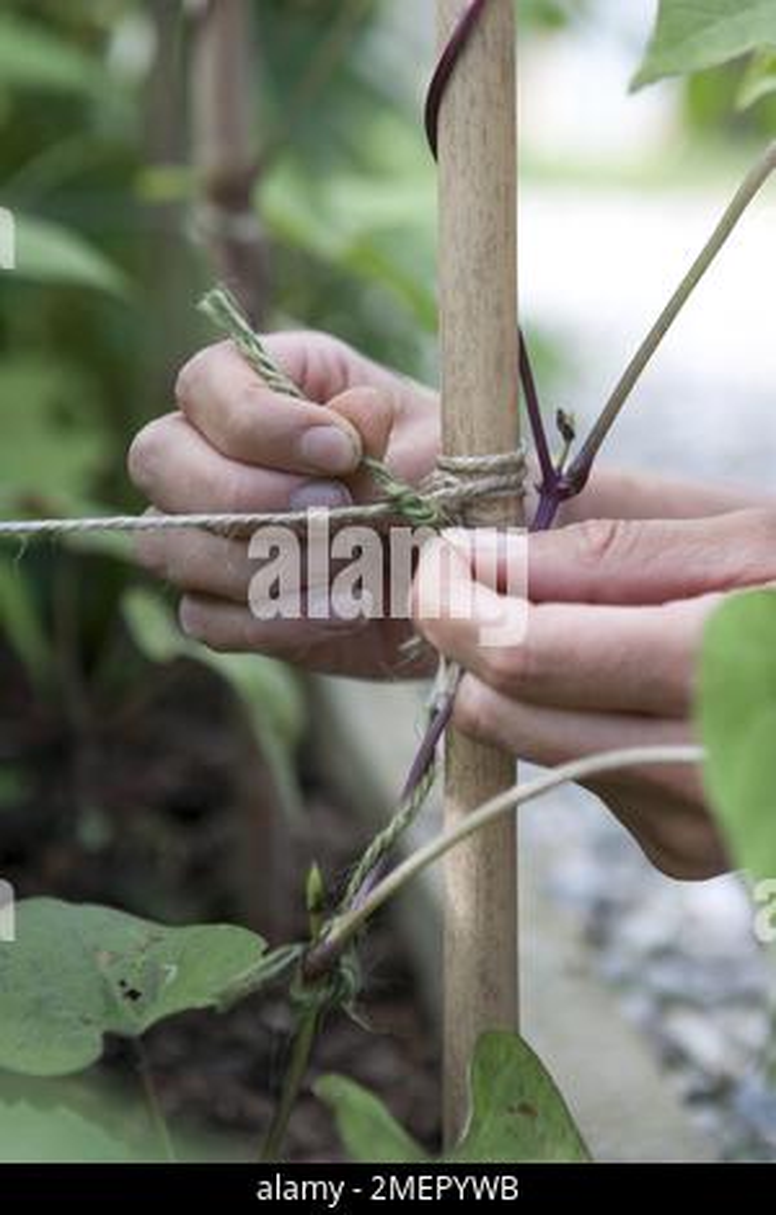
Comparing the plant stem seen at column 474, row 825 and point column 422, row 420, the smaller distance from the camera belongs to the plant stem seen at column 474, row 825.
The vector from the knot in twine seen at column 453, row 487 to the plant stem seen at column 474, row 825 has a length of 103 millimeters.
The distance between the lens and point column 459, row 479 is 768 millimeters.
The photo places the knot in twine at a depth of 766 millimeters.
